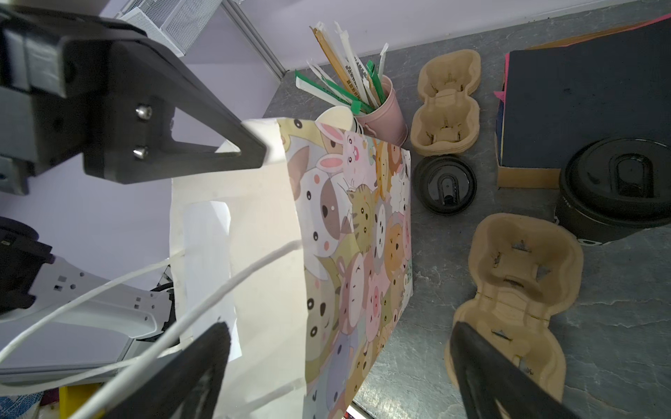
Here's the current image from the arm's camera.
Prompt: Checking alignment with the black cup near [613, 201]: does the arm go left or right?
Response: I'm going with right.

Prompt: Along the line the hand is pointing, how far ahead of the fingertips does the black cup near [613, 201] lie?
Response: Looks like 12.4 centimeters.

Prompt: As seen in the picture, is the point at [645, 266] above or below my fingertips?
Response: The point at [645, 266] appears above the fingertips in the picture.

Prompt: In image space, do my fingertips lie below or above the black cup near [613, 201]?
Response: The fingertips appear below the black cup near [613, 201] in the image.

